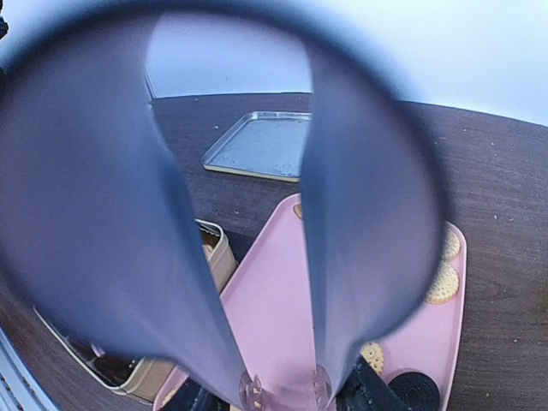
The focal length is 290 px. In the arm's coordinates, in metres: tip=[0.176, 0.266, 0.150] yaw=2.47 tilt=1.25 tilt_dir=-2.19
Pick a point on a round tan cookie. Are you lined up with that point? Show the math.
Round tan cookie: pixel (443, 287)
Where the gripper would land, going straight down: (314, 408)
Offset right in the image ≈ 0.129 m
Offset up in the image ≈ 0.086 m
Image right, in the arm's axes = (cos(yaw), sin(yaw)) = (cos(2.47), sin(2.47)) = (-0.783, 0.622)
Image up, in the arm's axes = (-sin(yaw), cos(yaw)) = (-0.622, -0.783)
Move = offset right * image right + offset up * image up = 0.129 * (-0.783, 0.622) + 0.086 * (-0.622, -0.783) = (-0.154, 0.013) m
New position = tip + move = (0.176, 0.266) + (-0.154, 0.013) = (0.022, 0.279) m
Distance to move = sqrt((-0.154)^2 + 0.013^2) = 0.155 m
Lined up (within 0.02 m)? 0.155 >= 0.02, so no
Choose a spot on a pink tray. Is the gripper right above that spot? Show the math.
Pink tray: pixel (267, 291)
Where the gripper would land, going straight down: (314, 408)
Offset right in the image ≈ -0.037 m
Offset up in the image ≈ 0.115 m
Image right, in the arm's axes = (cos(yaw), sin(yaw)) = (cos(2.47), sin(2.47)) = (-0.783, 0.622)
Image up, in the arm's axes = (-sin(yaw), cos(yaw)) = (-0.622, -0.783)
Move = offset right * image right + offset up * image up = -0.037 * (-0.783, 0.622) + 0.115 * (-0.622, -0.783) = (-0.043, -0.113) m
New position = tip + move = (0.176, 0.266) + (-0.043, -0.113) = (0.133, 0.153) m
Distance to move = sqrt((-0.043)^2 + (-0.113)^2) = 0.121 m
Lined up (within 0.02 m)? 0.121 >= 0.02, so no
